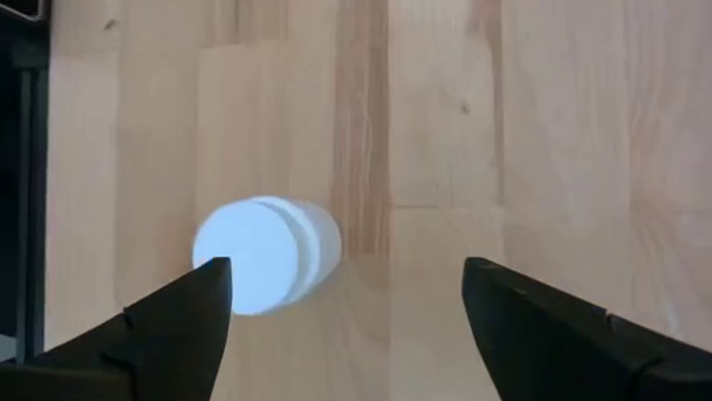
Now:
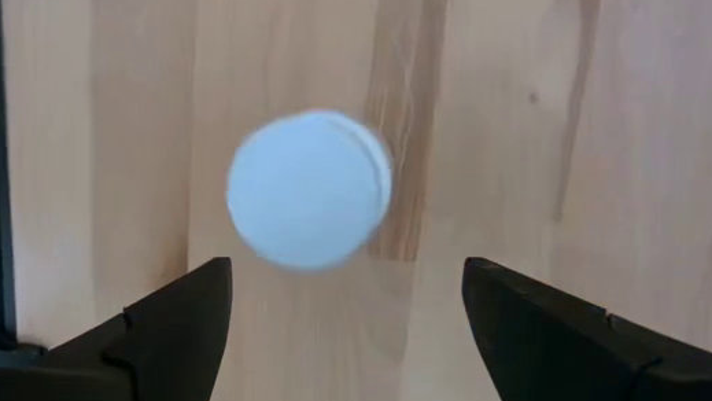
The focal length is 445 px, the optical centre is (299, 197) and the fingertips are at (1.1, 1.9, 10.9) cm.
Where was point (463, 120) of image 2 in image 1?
[413, 131]
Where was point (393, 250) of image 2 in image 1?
[369, 244]
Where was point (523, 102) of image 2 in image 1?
[457, 113]
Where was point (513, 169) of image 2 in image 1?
[459, 166]
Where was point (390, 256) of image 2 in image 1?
[367, 249]
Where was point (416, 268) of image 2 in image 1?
[391, 260]
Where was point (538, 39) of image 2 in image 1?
[460, 65]
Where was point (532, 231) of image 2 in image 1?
[484, 215]
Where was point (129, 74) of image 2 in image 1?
[148, 129]
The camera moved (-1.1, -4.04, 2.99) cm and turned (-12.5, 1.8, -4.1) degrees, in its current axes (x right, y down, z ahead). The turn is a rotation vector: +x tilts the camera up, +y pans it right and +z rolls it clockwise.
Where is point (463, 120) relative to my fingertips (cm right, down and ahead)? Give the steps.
Match in image 1: (413, 131)
Lens distortion: small
With the camera's turn undone = (413, 131) rotated by (12.5, -1.8, 4.1) degrees = (412, 36)
Parallax in y = 36 - 120 = -84 px
Pixels from centre = 36 - 197 = -161 px
Depth = (focal length · move down - pixels from centre · move ahead) / parallax = (445 · (-4.04) - (-161) · 2.99) / (-84) = (-1797.8 - (-481.39)) / (-84) = -1316.41 / (-84) = 15.7 cm
Right of the camera = (x - centre x) · depth / focal length = (463 - 299) · 15.7 / 445 = 5.8 cm
Down from the camera = (y - centre y) · depth / focal length = (120 - 197) · 15.7 / 445 = -2.7 cm
Offset = (right, down, depth) - fingertips = (5.8, -2.7, 15.7) - (1.1, 1.9, 10.9) = (4.7, -4.6, 4.8) cm
Is that point where the fingertips would close? no
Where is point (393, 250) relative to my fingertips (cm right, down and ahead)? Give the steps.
Match in image 1: (369, 244)
Lens distortion: small
With the camera's turn undone = (369, 244) rotated by (12.5, -1.8, 4.1) degrees = (355, 151)
Parallax in y = 151 - 250 = -99 px
Pixels from centre = 151 - 197 = -46 px
Depth = (focal length · move down - pixels from centre · move ahead) / parallax = (445 · (-4.04) - (-46) · 2.99) / (-99) = (-1797.8 - (-137.54)) / (-99) = -1660.26 / (-99) = 16.8 cm
Right of the camera = (x - centre x) · depth / focal length = (393 - 299) · 16.8 / 445 = 3.5 cm
Down from the camera = (y - centre y) · depth / focal length = (250 - 197) · 16.8 / 445 = 2.0 cm
Offset = (right, down, depth) - fingertips = (3.5, 2.0, 16.8) - (1.1, 1.9, 10.9) = (2.4, 0.1, 5.9) cm
Is that point where the fingertips would close? no
